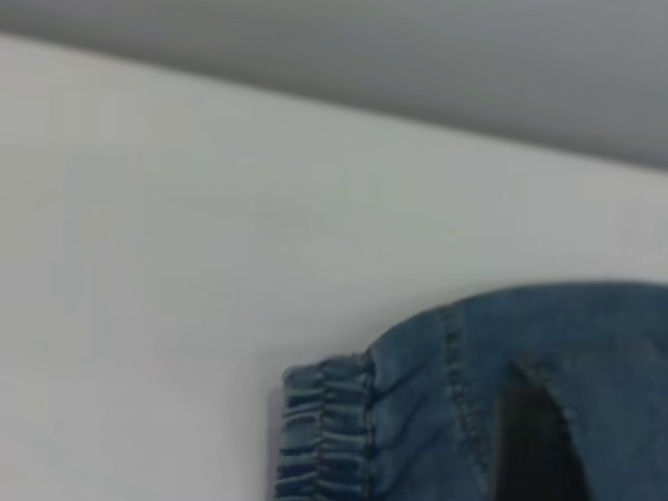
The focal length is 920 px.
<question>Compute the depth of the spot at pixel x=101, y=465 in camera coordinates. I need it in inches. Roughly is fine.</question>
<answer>16 inches.</answer>
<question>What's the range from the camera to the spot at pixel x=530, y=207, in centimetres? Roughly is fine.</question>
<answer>55 centimetres.</answer>
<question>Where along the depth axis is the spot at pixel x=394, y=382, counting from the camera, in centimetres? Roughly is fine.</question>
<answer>43 centimetres.</answer>
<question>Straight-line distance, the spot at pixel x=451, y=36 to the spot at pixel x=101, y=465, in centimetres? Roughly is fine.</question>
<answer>34 centimetres.</answer>
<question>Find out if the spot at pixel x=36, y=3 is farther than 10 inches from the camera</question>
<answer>Yes.</answer>
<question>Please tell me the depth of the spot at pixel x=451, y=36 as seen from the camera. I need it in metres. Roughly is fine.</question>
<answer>0.58 metres.</answer>
